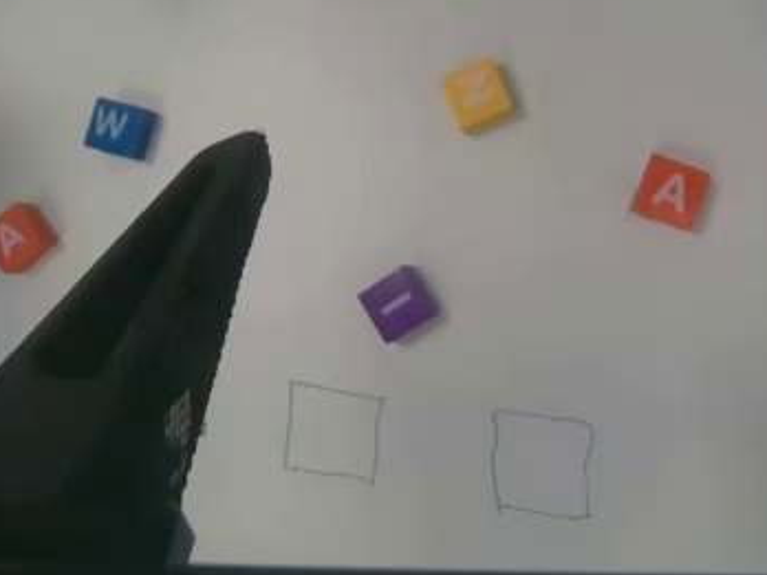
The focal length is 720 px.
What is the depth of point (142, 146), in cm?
40.5
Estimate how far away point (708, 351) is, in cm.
35.3
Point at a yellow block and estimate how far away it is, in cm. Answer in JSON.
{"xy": [477, 95], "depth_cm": 36.9}
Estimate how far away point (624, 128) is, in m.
0.371
